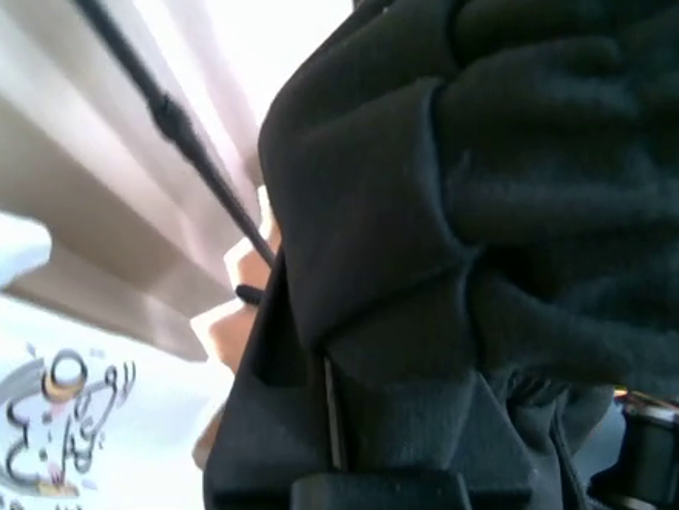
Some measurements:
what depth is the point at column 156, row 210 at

It's about 36.2 inches away.

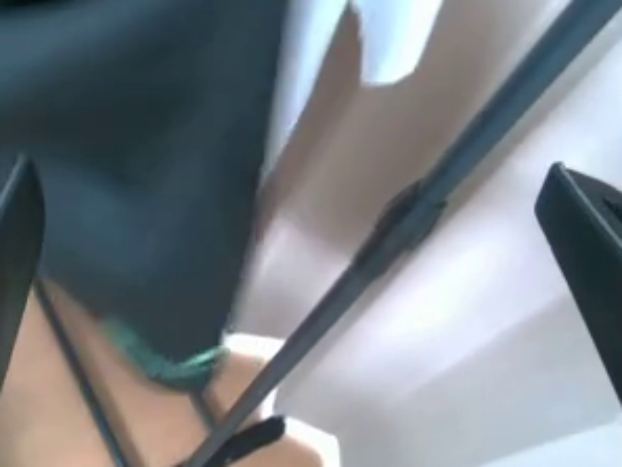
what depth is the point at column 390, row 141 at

It's about 33.3 inches away.

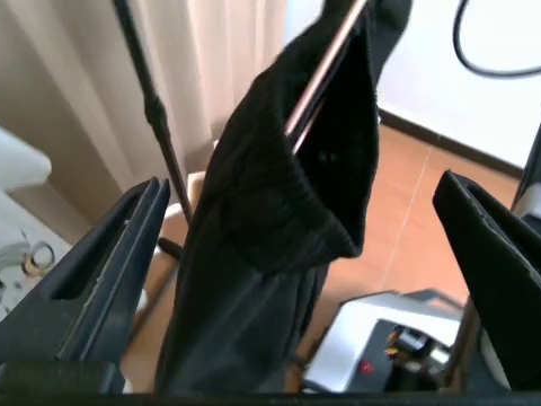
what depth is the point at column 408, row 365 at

It's about 39.2 inches away.

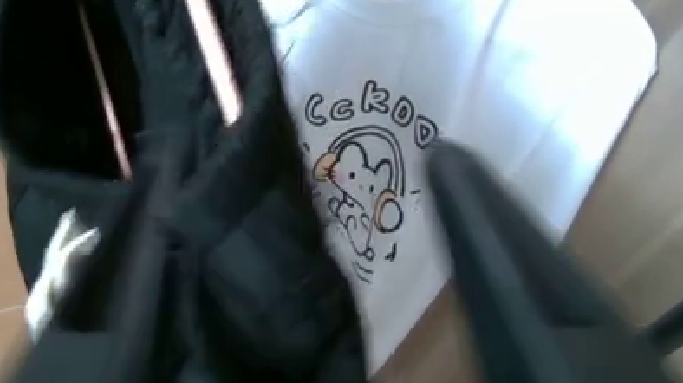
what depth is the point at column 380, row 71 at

It's about 24.3 inches away.

